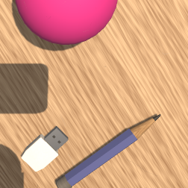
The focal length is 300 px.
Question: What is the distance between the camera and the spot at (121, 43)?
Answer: 20.4 centimetres

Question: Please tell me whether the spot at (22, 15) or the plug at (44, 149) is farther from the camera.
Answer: the plug at (44, 149)

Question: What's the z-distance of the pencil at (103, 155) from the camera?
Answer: 21.1 centimetres

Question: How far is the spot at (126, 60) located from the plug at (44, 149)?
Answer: 8.2 centimetres

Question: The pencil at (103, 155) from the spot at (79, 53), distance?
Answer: 7.1 centimetres

